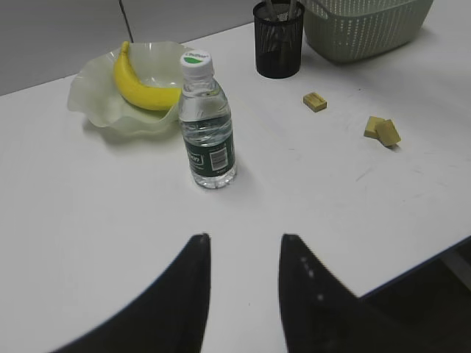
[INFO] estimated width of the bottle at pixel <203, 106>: 5.4 centimeters.
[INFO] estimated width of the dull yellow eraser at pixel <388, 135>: 2.4 centimeters.
